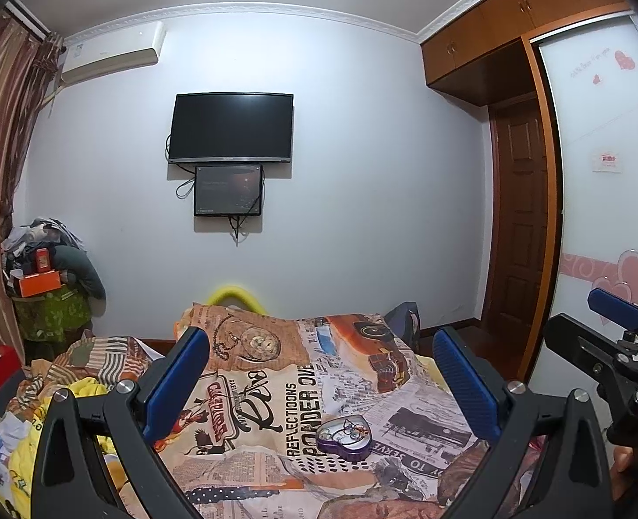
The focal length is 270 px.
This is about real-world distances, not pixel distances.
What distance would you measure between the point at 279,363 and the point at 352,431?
0.355 meters

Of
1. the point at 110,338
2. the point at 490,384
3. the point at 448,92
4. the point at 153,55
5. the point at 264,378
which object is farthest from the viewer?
the point at 448,92

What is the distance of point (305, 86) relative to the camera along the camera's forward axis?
4.877ft

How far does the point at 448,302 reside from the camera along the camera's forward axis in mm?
2066

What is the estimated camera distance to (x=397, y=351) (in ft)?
2.748

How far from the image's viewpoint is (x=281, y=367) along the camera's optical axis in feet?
2.295

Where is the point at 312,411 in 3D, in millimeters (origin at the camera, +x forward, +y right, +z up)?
(493, -15, -312)

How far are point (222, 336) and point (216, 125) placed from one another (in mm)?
1189

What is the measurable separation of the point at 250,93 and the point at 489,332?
102.40 inches

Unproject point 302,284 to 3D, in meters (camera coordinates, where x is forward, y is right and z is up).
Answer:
(1.695, -0.103, -0.154)

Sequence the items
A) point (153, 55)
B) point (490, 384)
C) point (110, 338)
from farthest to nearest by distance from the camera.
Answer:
point (153, 55), point (110, 338), point (490, 384)

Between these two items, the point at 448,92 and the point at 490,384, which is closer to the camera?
the point at 490,384

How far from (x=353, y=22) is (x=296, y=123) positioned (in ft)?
3.421

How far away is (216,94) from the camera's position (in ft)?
4.263

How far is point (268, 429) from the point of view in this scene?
1.401 ft

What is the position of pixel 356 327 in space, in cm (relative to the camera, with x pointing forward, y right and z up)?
(98.6, 14.0, -25.4)

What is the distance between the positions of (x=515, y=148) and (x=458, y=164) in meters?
0.541

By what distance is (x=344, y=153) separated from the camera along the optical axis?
64.06 inches

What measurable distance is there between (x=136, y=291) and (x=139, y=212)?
0.491 metres

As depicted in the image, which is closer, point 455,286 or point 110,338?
point 110,338

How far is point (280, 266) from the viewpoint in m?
1.642

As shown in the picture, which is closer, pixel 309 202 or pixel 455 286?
pixel 309 202

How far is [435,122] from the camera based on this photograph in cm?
176.6
